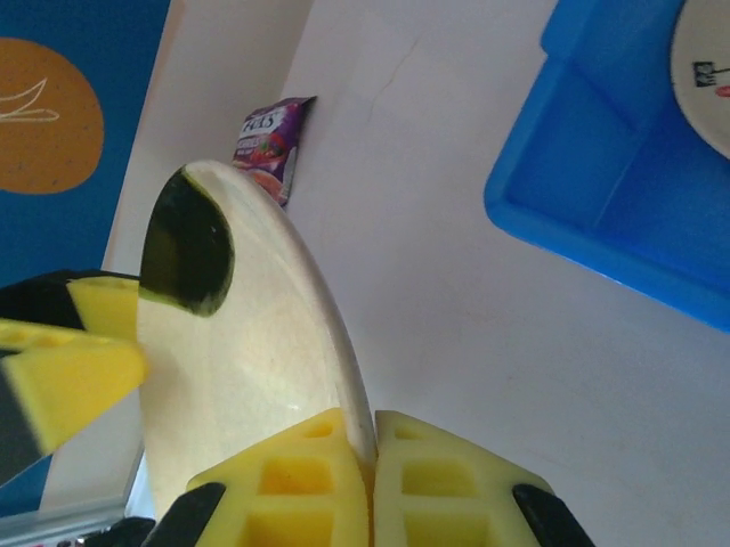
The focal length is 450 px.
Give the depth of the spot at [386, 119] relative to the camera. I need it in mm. 406 mm.
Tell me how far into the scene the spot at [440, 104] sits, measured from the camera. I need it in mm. 360 mm.
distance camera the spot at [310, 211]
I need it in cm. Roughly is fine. 47 cm.
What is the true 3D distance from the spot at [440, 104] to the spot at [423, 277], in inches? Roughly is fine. 6 in.
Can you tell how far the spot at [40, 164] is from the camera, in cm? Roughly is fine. 49 cm.
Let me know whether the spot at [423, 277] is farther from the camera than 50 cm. No.
